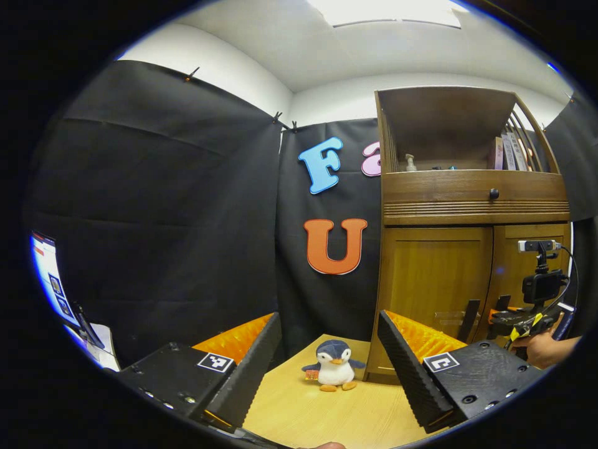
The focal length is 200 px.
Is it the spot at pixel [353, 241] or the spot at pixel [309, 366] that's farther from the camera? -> The spot at pixel [353, 241] is further.
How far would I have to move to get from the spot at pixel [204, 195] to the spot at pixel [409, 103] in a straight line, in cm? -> Just about 85.7 centimeters.
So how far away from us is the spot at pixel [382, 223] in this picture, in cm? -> It's roughly 43.2 centimeters from the lens.
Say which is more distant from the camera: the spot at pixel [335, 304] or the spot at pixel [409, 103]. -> That would be the spot at pixel [335, 304].
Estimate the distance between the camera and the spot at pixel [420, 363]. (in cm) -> Roughly 6.0 centimeters from the viewpoint.
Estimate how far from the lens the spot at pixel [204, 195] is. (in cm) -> Looks like 70.2 centimeters.
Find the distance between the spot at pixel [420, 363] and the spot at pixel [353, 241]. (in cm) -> Around 81.5 centimeters.
